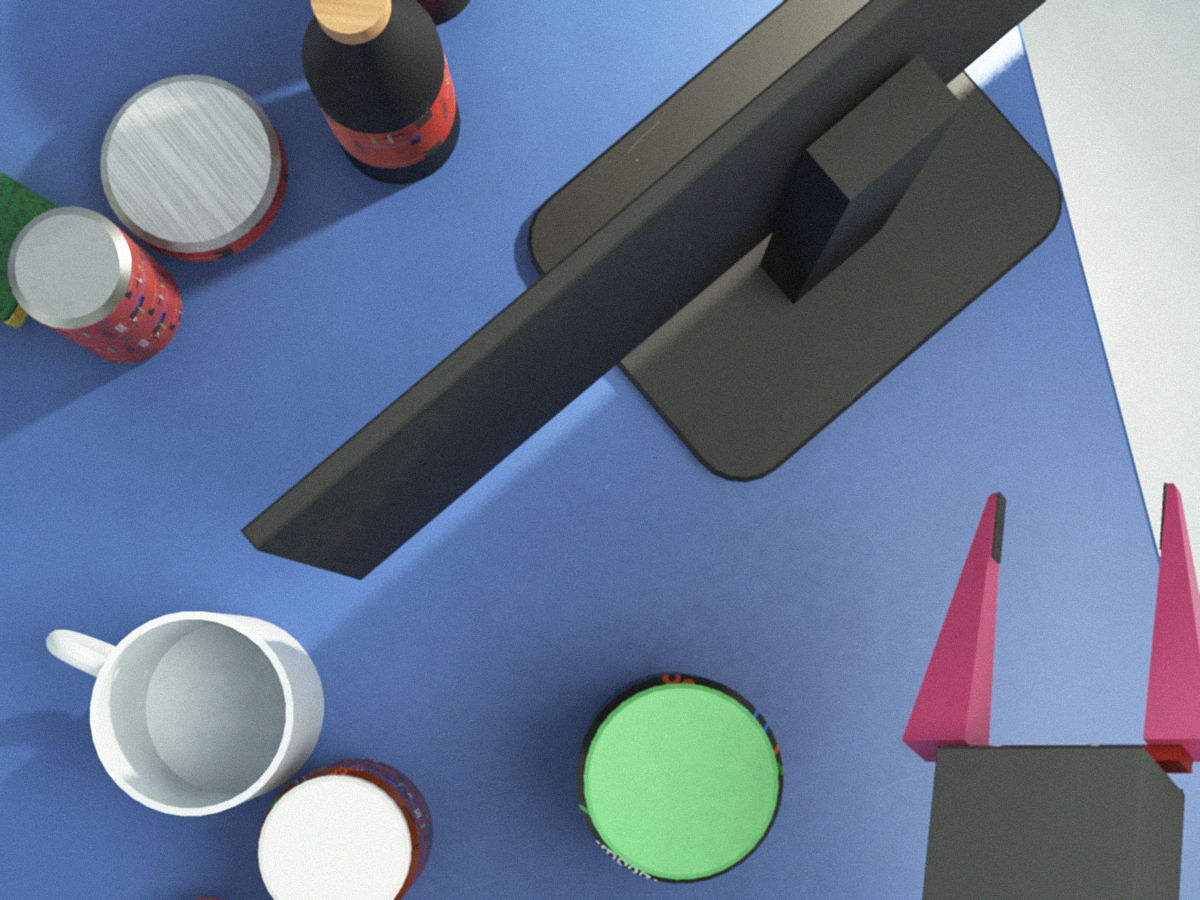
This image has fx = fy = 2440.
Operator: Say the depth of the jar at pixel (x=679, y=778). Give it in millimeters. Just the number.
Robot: 1010
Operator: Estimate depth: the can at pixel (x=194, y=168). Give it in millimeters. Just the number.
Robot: 1145
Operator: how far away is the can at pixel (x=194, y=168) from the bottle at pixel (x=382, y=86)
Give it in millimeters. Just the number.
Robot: 162
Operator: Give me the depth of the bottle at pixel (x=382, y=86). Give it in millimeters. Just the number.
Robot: 1018
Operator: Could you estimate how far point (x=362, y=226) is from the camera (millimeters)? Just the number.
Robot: 1178
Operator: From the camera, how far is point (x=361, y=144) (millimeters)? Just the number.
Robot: 1093
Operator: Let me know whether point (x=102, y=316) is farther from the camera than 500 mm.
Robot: Yes.
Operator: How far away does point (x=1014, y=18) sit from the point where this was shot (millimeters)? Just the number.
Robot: 1063
